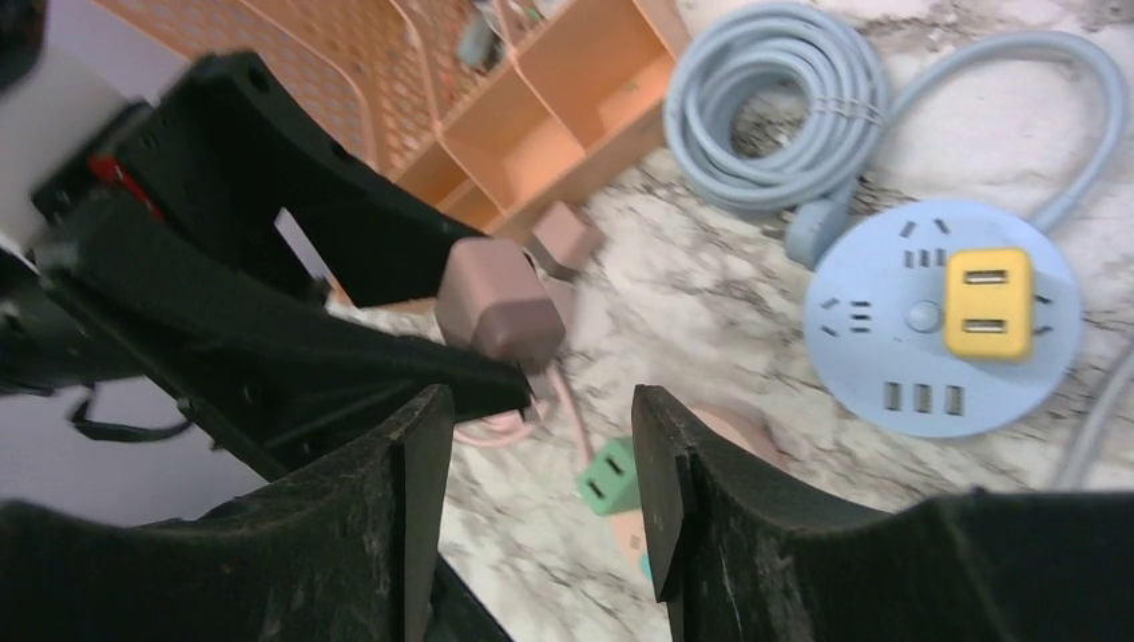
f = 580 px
Of the yellow plug at (990,297) and the round blue socket hub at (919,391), the smaller one in real life is the yellow plug.
The yellow plug at (990,297) reaches the green plug at (607,480) after moving, by the camera's directions, 13.2 centimeters left, 9.2 centimeters down and 9.8 centimeters forward.
Horizontally in the image, the round blue socket hub is, relative to the green plug at (607,480), to the right.
